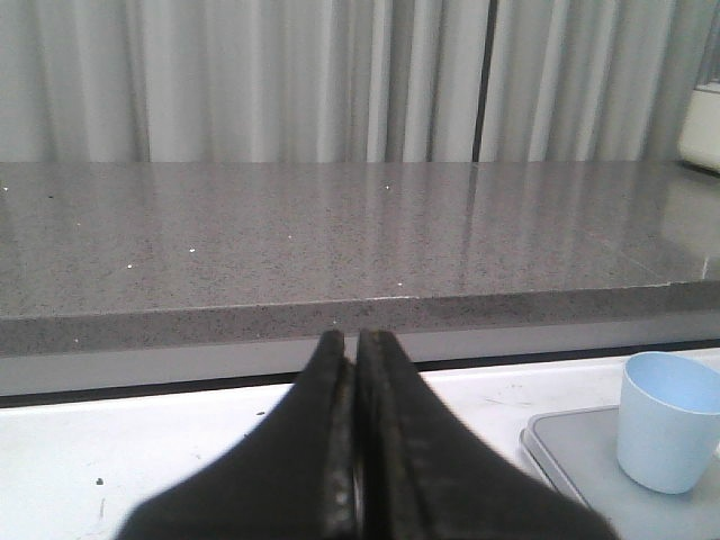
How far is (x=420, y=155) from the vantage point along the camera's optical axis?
1.184m

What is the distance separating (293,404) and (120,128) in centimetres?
109.9

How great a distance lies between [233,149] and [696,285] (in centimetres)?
83.5

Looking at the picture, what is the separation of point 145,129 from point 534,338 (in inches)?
32.70

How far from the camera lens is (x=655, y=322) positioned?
0.660m

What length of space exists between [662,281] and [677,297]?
29 mm

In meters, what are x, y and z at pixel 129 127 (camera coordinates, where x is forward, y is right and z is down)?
(1.072, -0.446, -0.226)

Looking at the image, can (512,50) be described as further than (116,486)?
Yes

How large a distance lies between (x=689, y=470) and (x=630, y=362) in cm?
8.2

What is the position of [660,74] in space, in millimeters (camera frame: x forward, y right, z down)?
(1199, 646, -367)

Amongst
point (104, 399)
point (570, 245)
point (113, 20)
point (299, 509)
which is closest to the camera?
point (299, 509)

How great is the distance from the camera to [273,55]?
105.1cm

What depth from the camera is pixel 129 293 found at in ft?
1.844

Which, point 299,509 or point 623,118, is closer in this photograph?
point 299,509

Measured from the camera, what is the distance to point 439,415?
0.083 metres

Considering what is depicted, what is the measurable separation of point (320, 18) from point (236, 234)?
516 millimetres

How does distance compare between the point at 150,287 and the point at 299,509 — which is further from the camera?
the point at 150,287

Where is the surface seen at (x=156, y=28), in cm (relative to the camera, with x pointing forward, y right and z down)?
(97.9, -35.9, -38.1)

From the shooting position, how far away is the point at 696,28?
119.6 cm

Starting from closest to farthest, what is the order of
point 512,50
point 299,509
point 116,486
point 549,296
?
point 299,509
point 116,486
point 549,296
point 512,50

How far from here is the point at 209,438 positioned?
19.88 inches

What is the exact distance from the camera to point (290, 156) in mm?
1148

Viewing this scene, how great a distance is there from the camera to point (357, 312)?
1.863ft
